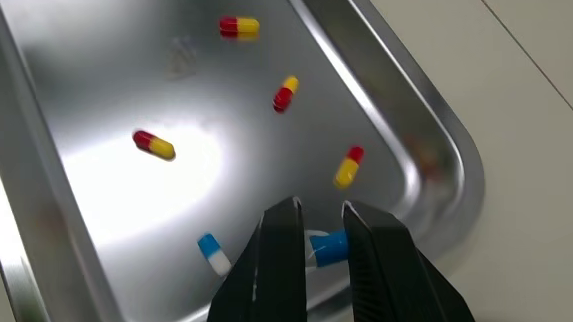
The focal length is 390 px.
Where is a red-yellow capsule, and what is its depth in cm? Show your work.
Position in the image: (146, 141)
Endpoints: (133, 136), (174, 153)
Apparent span = sqrt((174 - 133)^2 + (153 - 136)^2) = 44 px
Real span ≈ 2.2 cm
Depth = focal length * real span / apparent span = 390 * 2.2 / 44 = 19.5 cm
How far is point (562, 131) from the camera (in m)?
0.241
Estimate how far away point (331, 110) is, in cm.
22.1
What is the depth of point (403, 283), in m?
0.066
